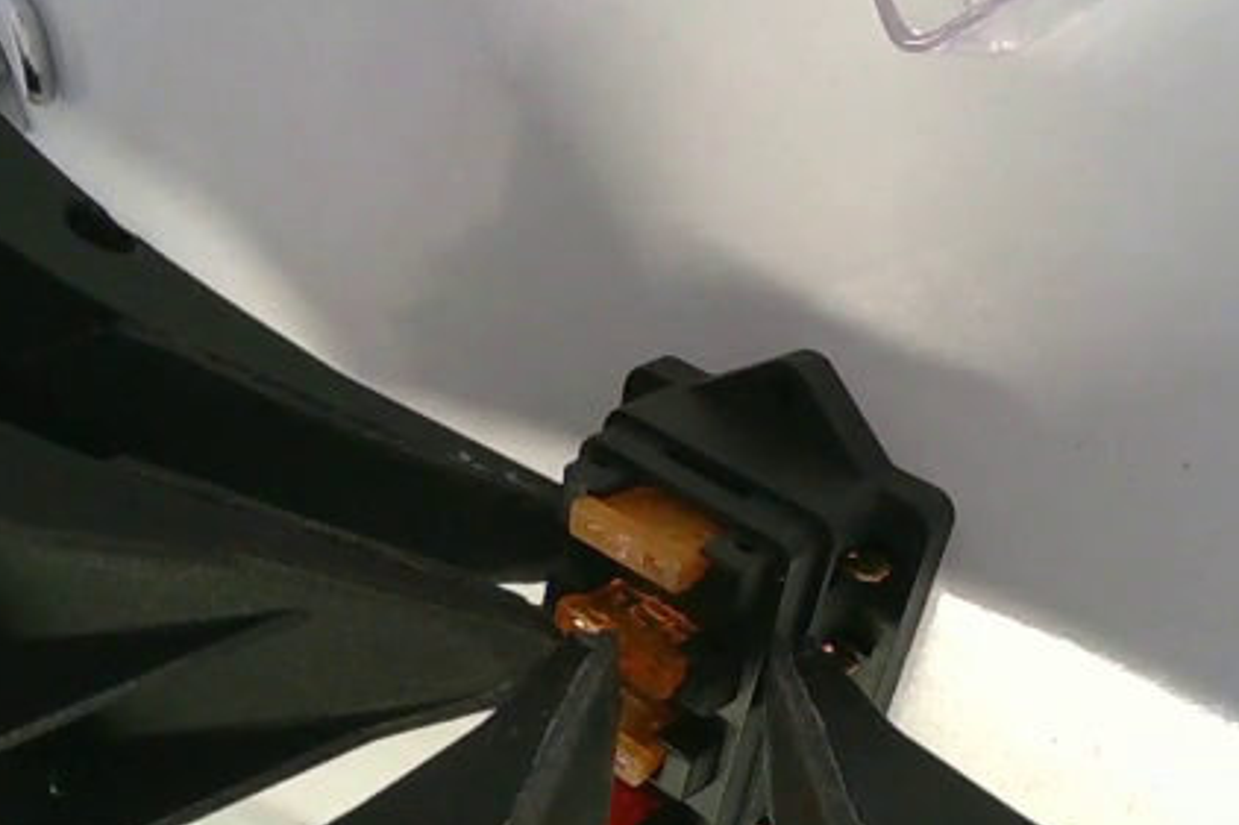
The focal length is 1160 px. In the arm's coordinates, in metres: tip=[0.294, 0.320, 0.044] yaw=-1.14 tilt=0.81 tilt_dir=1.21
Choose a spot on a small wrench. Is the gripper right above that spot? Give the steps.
Small wrench: pixel (4, 39)
Spot straight below the gripper: (669, 658)
Gap right in the picture ≈ -0.210 m
Gap up in the picture ≈ 0.084 m
Picture right, in the arm's axes = (cos(yaw), sin(yaw)) = (cos(-1.14), sin(-1.14)) = (0.418, -0.909)
Picture up, in the arm's axes = (-sin(yaw), cos(yaw)) = (0.909, 0.418)
Move = gap right * picture right + gap up * picture up = -0.210 * (0.418, -0.909) + 0.084 * (0.909, 0.418) = (-0.011, 0.226) m
Goal = tip + move = (0.294, 0.320) + (-0.011, 0.226) = (0.283, 0.546) m
Length of the move = sqrt((-0.011)^2 + 0.226^2) = 0.226 m
Lined up (within 0.02 m)? 0.226 >= 0.02, so no
